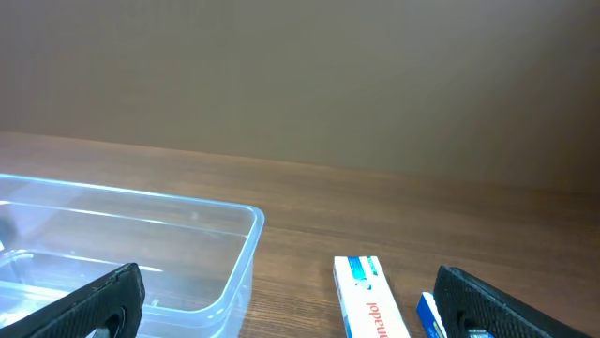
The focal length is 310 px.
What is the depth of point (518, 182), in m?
0.60
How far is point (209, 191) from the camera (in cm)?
51.6
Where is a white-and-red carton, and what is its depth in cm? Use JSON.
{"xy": [369, 300], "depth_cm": 30.0}
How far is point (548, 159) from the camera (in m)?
0.57
